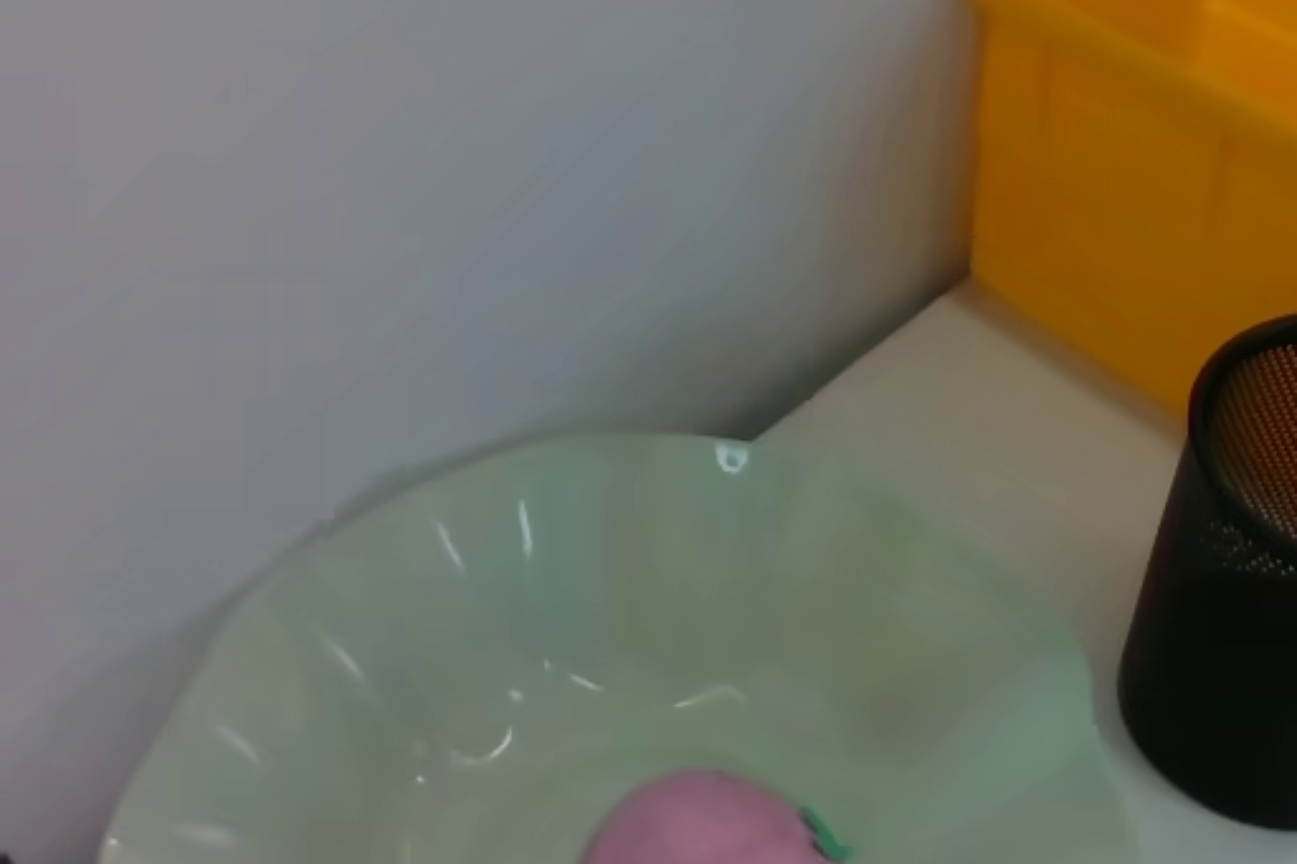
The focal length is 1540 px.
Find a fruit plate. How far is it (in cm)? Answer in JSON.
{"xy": [391, 758], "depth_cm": 38.4}
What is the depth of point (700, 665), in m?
0.412
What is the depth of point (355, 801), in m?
0.375
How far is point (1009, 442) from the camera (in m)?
0.480
